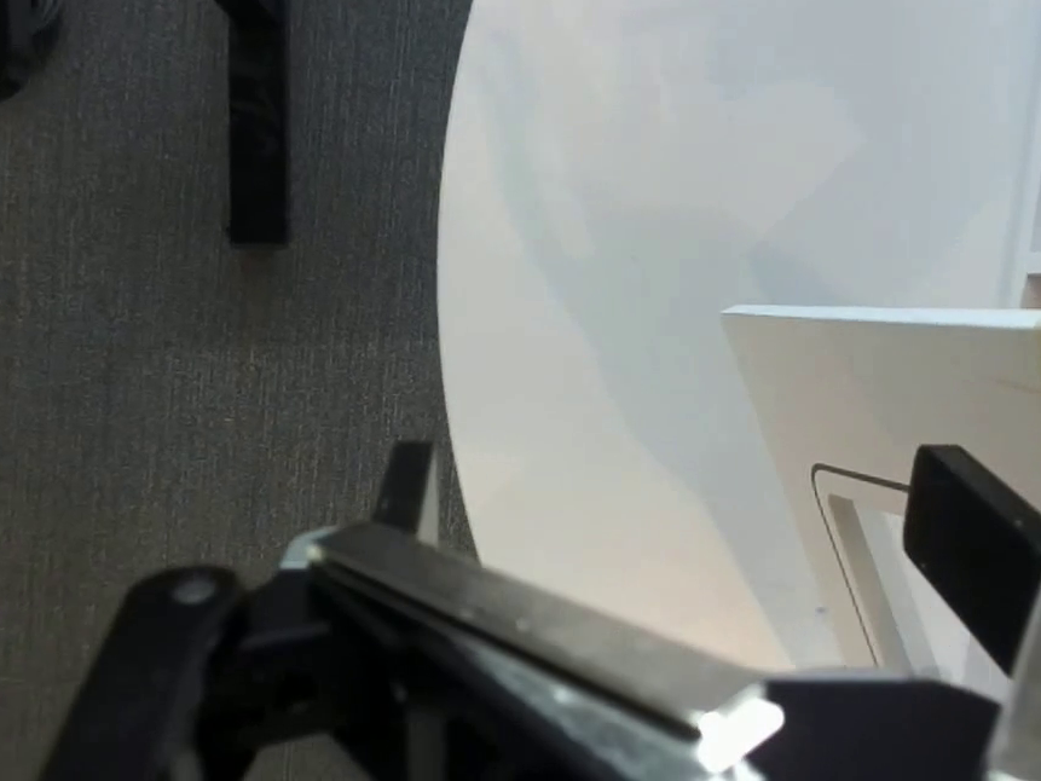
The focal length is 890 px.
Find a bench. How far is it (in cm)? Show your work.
Pixel: (602, 214)
Opposite edges: (440, 199), (993, 303)
Apparent size = sqrt((993 - 440)**2 + (303 - 199)**2) = 563 px
Real size ~ 26.6 cm
Distance = focal length * real size / apparent size = 890 * 26.6 / 563 = 42.0 cm
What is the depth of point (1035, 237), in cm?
38.6
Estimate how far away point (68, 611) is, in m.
1.16
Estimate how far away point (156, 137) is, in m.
1.12
